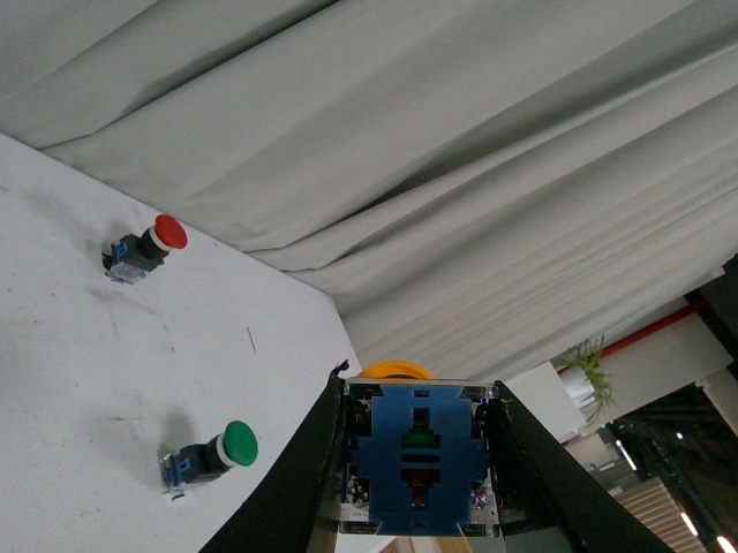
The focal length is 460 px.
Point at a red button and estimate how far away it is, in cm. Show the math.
Location: (170, 230)
Edge pixels: (156, 218), (185, 246)
Span in the image = √((185 − 156)² + (246 − 218)²) = 40 px
Actual span ≈ 3.7 cm
Distance from the camera = focal length × actual span ÷ span in the image = 460 × 3.7 ÷ 40 = 42.5 cm
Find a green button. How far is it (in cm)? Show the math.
Location: (239, 440)
Edge pixels: (241, 422), (241, 464)
Span in the image = 464 − 422 = 42 px
Actual span ≈ 3.4 cm
Distance from the camera = focal length × actual span ÷ span in the image = 460 × 3.4 ÷ 42 = 37.2 cm
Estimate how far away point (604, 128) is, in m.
0.707
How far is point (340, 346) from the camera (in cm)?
89.5
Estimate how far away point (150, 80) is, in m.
0.402
